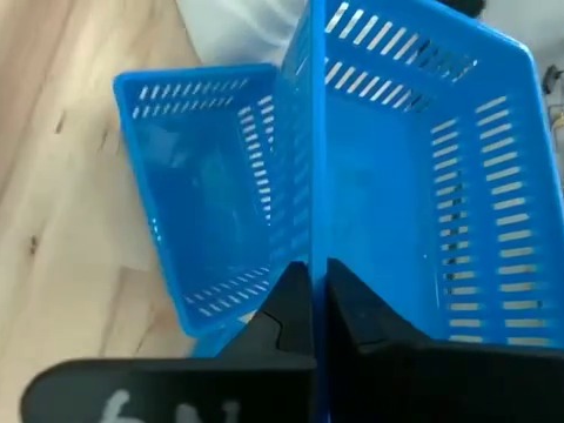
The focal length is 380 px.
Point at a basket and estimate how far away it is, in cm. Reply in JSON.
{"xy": [414, 193], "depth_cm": 19.6}
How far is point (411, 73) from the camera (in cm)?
18.8
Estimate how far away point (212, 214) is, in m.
0.286
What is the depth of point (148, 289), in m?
0.264
